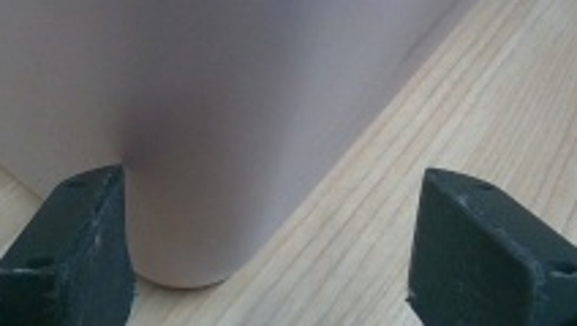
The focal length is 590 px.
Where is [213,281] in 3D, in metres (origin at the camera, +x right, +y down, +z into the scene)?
(-0.019, 0.029, 0.142)

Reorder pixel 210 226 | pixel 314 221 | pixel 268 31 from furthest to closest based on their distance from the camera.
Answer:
pixel 314 221 → pixel 210 226 → pixel 268 31

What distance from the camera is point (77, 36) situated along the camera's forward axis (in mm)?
80

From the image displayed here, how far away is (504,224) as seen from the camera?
8.5 cm

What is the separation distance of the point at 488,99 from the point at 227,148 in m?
0.125

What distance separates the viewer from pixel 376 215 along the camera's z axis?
167mm

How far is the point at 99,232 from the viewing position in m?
0.081

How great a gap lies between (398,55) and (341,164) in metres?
0.035

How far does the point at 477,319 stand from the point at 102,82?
0.063 m

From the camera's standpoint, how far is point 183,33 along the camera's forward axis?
86mm

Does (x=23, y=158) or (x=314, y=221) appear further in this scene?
(x=314, y=221)

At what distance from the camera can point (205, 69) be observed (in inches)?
3.57

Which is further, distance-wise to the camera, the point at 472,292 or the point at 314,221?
the point at 314,221

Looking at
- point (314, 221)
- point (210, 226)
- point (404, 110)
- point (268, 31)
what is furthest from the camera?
point (404, 110)

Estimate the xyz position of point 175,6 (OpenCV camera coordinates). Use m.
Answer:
(-0.016, -0.022, 0.082)

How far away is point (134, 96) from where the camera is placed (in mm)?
90

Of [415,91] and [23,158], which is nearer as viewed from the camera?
[23,158]

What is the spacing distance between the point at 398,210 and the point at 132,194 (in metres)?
0.090

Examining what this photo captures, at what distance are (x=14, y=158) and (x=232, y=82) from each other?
0.075m

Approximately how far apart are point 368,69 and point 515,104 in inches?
3.20

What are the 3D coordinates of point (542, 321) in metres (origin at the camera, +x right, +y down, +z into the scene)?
(0.031, 0.020, 0.075)

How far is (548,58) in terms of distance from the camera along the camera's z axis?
0.217 m

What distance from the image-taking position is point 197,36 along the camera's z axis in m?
0.086
